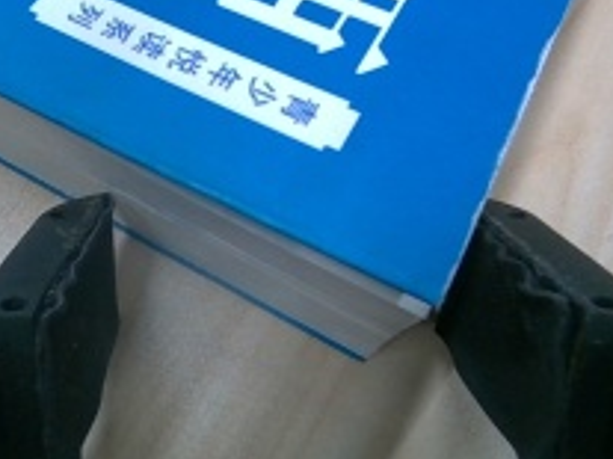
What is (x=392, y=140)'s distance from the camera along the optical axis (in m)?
0.094

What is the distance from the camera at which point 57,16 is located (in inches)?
3.74

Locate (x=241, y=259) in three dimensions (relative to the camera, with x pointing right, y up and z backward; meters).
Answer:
(-0.011, -0.005, -0.101)

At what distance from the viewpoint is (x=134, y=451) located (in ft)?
0.338

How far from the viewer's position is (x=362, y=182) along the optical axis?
9.1cm

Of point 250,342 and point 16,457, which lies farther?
point 250,342

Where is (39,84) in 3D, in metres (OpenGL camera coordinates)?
(-0.040, 0.022, -0.090)

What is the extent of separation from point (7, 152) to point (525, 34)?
0.295 ft

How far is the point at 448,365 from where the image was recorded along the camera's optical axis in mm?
116

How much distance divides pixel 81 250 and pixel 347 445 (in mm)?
57

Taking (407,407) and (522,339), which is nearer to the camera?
(522,339)

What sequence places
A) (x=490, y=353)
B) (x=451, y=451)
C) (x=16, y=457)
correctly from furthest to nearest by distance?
(x=451, y=451)
(x=490, y=353)
(x=16, y=457)

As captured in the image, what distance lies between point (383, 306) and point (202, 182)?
0.031 m

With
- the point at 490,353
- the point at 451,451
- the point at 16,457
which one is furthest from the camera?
the point at 451,451

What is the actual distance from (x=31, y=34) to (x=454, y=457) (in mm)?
96

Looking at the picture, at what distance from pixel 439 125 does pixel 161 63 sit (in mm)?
42

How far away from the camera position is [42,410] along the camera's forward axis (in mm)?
66

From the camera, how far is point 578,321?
0.072 metres

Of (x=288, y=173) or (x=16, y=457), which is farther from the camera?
(x=288, y=173)

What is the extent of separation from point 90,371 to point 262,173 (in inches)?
1.38

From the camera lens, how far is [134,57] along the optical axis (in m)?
0.094

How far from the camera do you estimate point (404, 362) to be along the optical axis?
11.5 centimetres

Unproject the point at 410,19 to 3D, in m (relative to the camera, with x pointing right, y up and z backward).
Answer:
(0.016, 0.033, -0.102)
